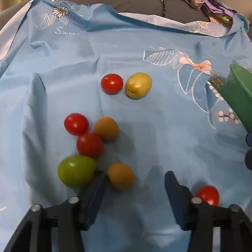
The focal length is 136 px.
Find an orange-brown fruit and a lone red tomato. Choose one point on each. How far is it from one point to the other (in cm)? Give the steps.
Orange-brown fruit: pixel (121, 176), depth ≈ 11.6 cm
Lone red tomato: pixel (208, 195), depth ≈ 11.7 cm
Difference across the image ≈ 8.9 cm
Depth difference = 11.7 − 11.6 = 0.1 cm
Total distance = √(difference across the image² + depth difference²) = √(8.9² + 0.1²) = 8.9 cm
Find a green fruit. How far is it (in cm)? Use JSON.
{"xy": [76, 171], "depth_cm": 10.3}
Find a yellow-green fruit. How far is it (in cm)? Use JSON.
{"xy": [138, 85], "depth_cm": 17.2}
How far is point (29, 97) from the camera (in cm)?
12.3
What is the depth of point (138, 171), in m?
0.141
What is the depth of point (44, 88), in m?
0.164
